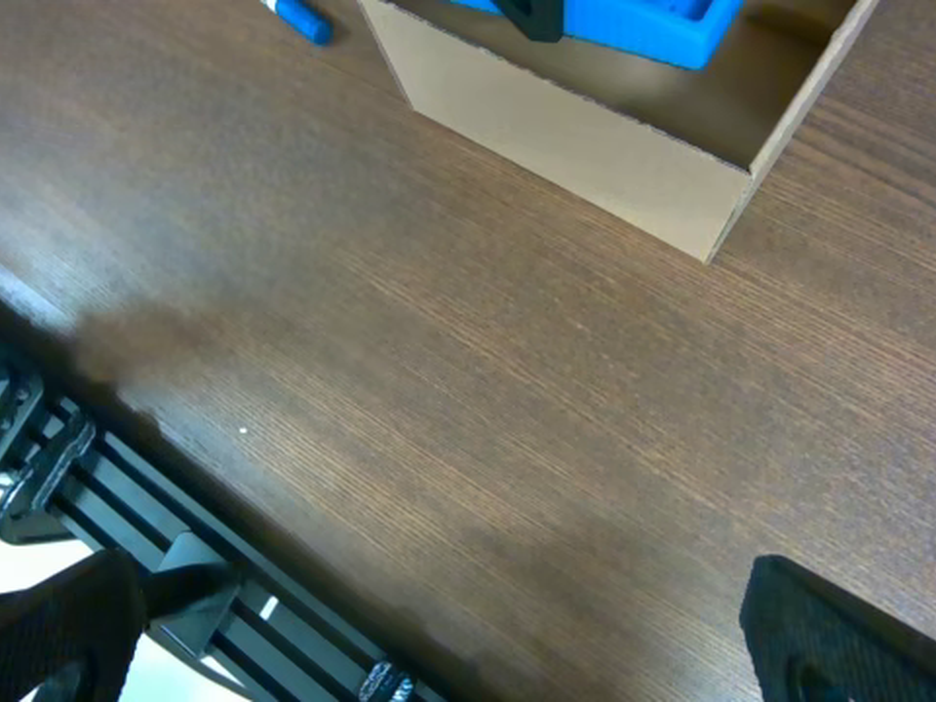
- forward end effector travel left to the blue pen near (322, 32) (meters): 0.367
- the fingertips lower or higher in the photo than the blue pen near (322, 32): lower
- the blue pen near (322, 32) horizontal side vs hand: left
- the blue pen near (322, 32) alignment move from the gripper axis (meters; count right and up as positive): (-0.079, 0.088)
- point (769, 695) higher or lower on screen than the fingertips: lower
